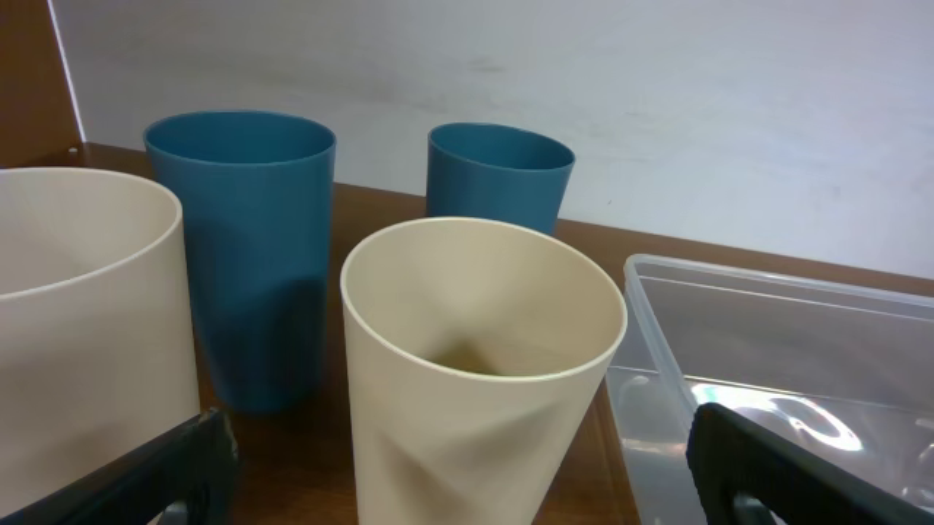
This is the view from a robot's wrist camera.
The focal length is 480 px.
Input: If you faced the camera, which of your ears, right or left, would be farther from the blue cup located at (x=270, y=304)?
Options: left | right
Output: left
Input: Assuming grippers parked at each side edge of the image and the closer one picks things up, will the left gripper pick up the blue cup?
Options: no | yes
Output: yes
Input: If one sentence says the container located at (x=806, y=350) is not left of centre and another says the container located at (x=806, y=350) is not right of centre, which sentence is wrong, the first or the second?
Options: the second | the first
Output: the second
